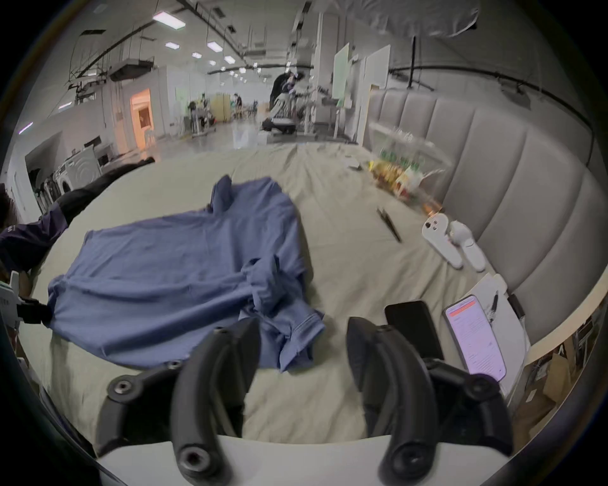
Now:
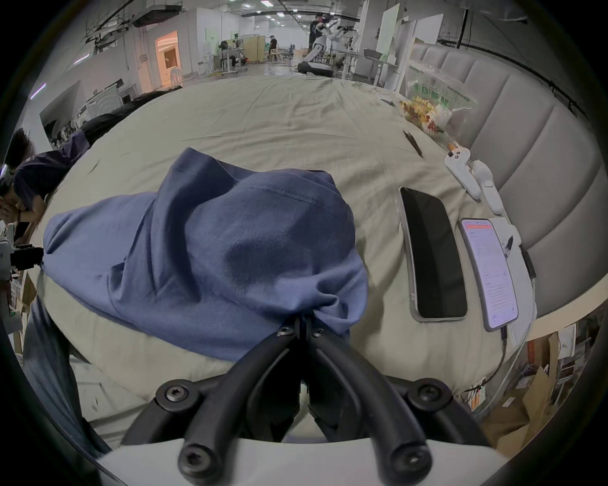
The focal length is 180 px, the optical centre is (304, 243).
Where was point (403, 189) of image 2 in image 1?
[388, 307]
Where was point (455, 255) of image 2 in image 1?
[440, 356]
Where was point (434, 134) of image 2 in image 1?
[408, 199]
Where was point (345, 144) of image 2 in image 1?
[323, 259]
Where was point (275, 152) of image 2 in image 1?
hidden
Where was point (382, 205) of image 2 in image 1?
hidden
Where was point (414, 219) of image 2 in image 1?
hidden
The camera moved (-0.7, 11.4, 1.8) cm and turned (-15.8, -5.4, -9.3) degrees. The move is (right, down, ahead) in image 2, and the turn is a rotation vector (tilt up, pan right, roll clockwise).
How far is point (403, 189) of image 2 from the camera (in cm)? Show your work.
Same point in image 1: (388, 307)
Lens distortion: too large to triangulate
Estimated depth ≈ 20.1 cm
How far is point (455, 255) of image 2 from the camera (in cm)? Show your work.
Same point in image 1: (440, 356)
Lens distortion: too large to triangulate
Estimated depth ≈ 16.1 cm
